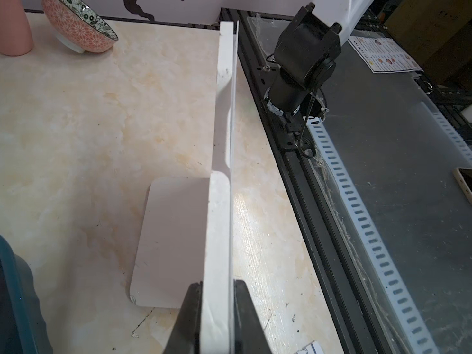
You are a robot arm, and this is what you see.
The dark teal rectangular plastic tray @ <3, 246> sideways from the fingers: how far? No need to be exact.
=> 18 centimetres left.
The dark teal rectangular plastic tray @ <3, 246> is how far from the camera? No need to be exact.
=> 18 centimetres.
